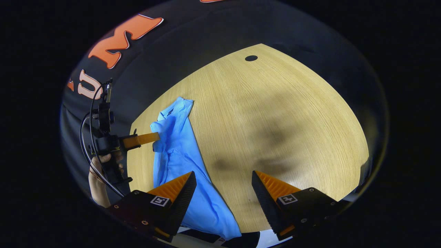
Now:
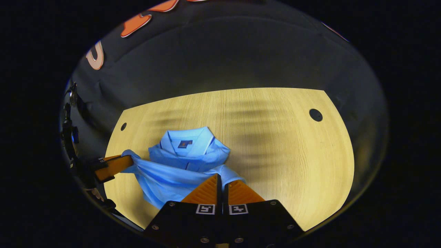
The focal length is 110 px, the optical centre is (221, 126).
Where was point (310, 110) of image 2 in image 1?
[246, 57]
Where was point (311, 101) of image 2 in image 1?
[248, 53]
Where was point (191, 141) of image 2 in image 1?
[173, 110]
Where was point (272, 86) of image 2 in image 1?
[215, 58]
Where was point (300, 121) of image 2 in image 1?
[237, 66]
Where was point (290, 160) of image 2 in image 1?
[232, 89]
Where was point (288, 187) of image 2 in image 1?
[236, 104]
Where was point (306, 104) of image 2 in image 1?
[242, 56]
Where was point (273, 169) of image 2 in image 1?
[220, 98]
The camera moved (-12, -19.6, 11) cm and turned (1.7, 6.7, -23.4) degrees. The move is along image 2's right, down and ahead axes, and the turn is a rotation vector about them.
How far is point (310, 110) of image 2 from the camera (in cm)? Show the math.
In image 1: (246, 57)
Lens distortion: too large to triangulate
Depth by eye ≈ 28.6 cm
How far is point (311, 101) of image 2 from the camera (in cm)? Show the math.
In image 1: (248, 53)
Lens distortion: too large to triangulate
Depth by eye ≈ 30.7 cm
